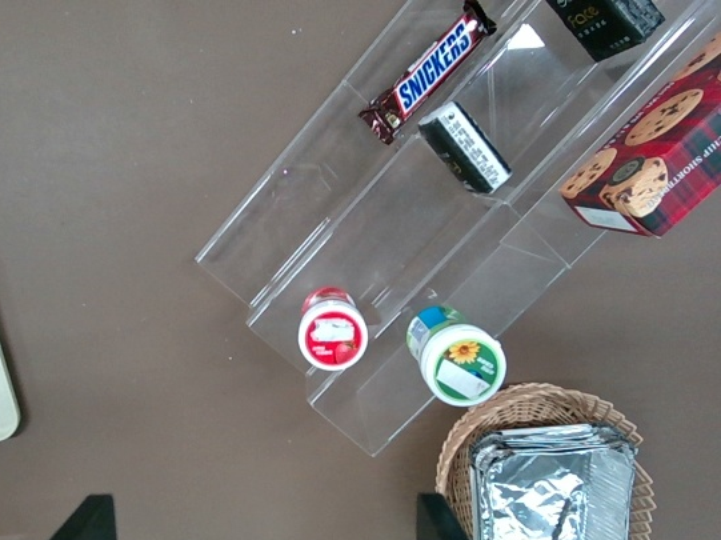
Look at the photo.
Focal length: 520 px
Input: Filling the blank in 'the red gum located at (333, 332) is to the ___ of the green gum located at (457, 358)', which word makes it true, right or left?
Output: left
Input: If a tape measure were stretched from the green gum located at (457, 358) to the red gum located at (333, 332), which way would it unroll in the image, right or left?
Output: left
